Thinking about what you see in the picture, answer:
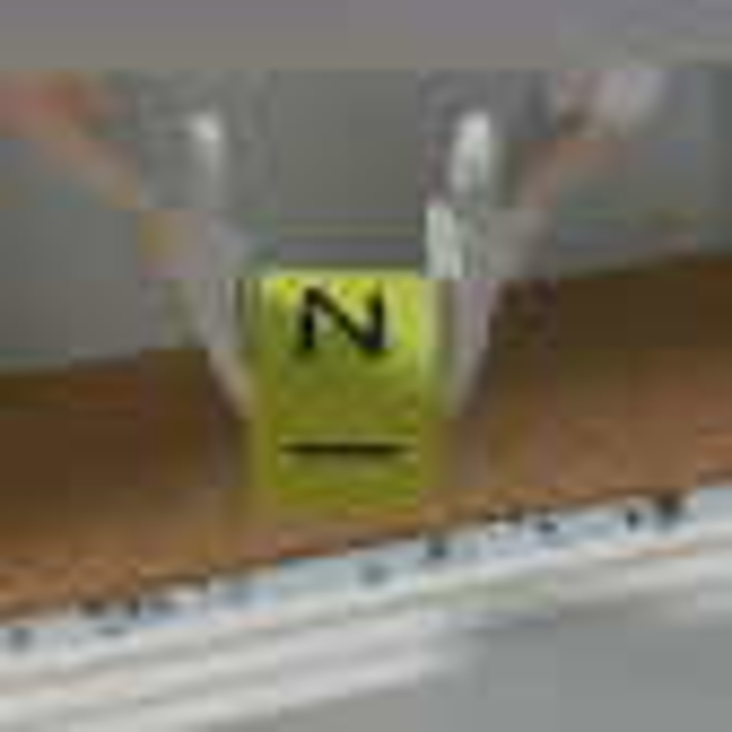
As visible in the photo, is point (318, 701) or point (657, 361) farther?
point (657, 361)

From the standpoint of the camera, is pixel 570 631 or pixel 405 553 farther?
pixel 405 553

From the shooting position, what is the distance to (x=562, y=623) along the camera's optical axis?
220mm

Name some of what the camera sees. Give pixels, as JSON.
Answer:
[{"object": "yellow block", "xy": [352, 379]}]

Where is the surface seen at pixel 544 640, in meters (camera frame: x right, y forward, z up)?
(0.039, 0.215, -0.064)

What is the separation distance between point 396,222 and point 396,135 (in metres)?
0.05

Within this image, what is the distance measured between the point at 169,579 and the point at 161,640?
0.058ft

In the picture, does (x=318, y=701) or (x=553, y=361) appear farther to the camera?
(x=553, y=361)

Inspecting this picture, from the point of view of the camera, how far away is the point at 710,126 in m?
0.55

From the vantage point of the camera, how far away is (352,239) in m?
0.54

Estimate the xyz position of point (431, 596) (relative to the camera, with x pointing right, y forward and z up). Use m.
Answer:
(0.015, 0.237, -0.059)

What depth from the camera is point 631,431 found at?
0.30 metres

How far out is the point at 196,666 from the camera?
8.69 inches

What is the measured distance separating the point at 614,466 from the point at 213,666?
129 mm

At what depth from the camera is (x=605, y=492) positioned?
0.26 m

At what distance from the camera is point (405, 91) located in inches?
20.62

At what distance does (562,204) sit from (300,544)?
1.160 feet

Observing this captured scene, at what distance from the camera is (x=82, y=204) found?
1.661 ft
